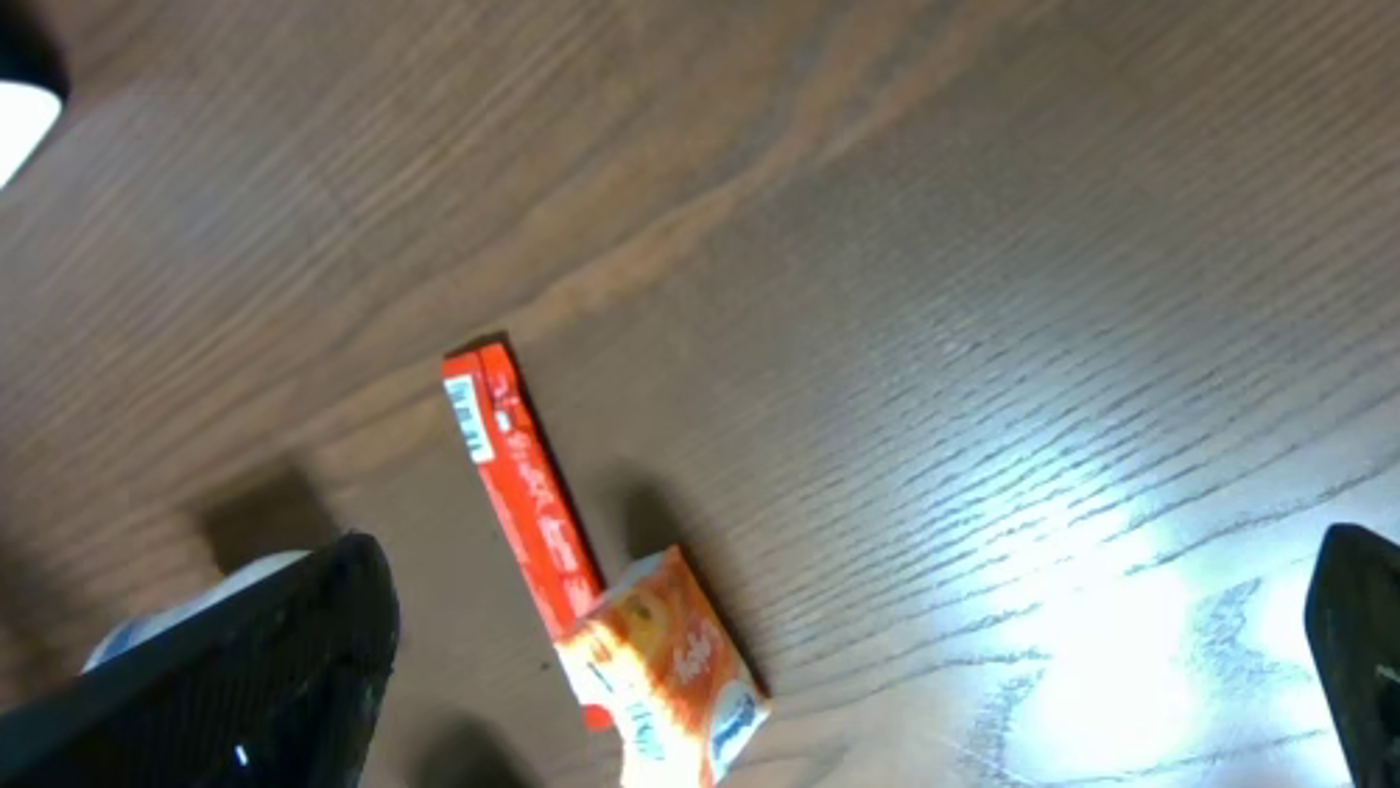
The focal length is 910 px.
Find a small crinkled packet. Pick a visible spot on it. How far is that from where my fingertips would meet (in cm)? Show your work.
Where the fingertips would meet: at (833, 614), depth ≈ 9.5 cm
Small crinkled packet: at (655, 663), depth ≈ 29.6 cm
Ahead = object depth - fingertip depth = 29.6 - 9.5 = 20.1 cm
Right of the fingertips ≈ -5.9 cm
Down from the fingertips ≈ 9.0 cm
Distance = sqrt(ahead^2 + right^2 + down^2) = sqrt(20.1^2 + (-5.9)^2 + 9.0^2) = 22.8 cm
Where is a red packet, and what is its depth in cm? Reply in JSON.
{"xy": [504, 440], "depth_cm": 33.7}
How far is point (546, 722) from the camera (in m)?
0.376
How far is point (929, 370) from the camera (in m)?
0.293
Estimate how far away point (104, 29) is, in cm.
36.2
